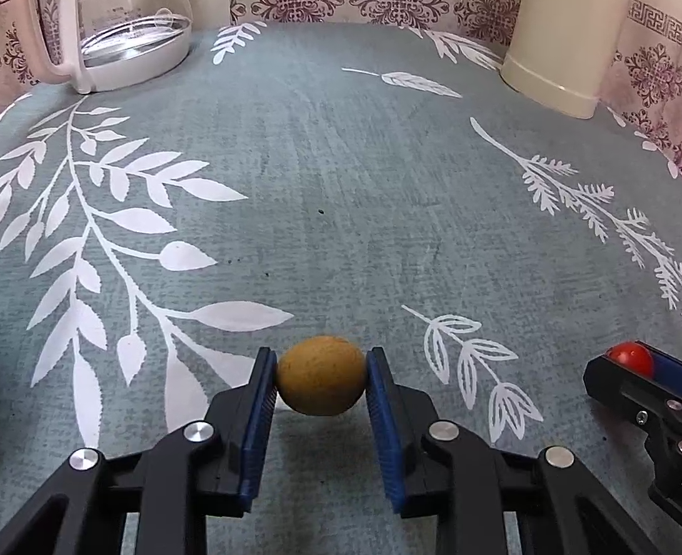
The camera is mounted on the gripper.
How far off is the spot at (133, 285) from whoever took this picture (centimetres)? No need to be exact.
About 16 centimetres
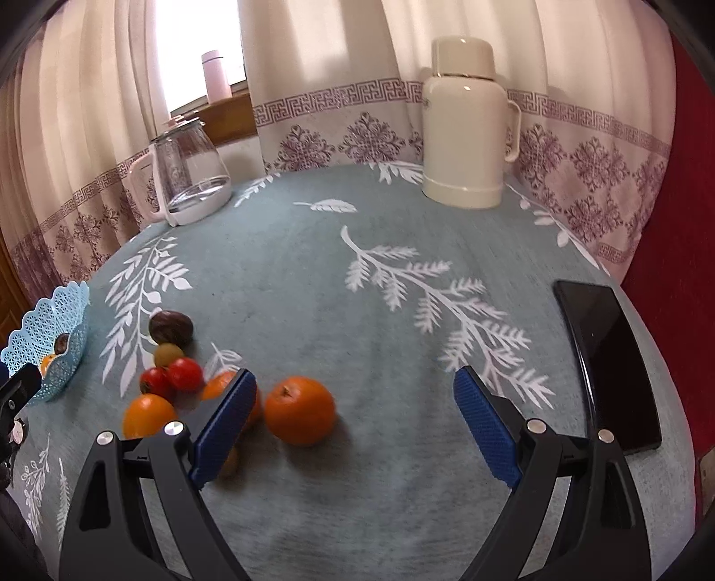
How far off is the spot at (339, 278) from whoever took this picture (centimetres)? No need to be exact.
About 25 centimetres
